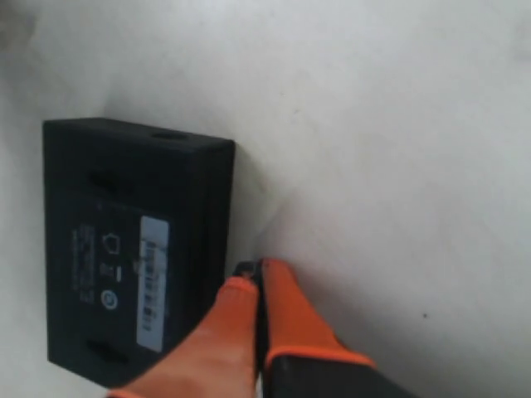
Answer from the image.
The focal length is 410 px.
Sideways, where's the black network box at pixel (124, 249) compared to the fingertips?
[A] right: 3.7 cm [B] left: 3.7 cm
B
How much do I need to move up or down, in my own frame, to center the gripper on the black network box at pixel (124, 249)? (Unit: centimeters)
Up: 1.6 cm.
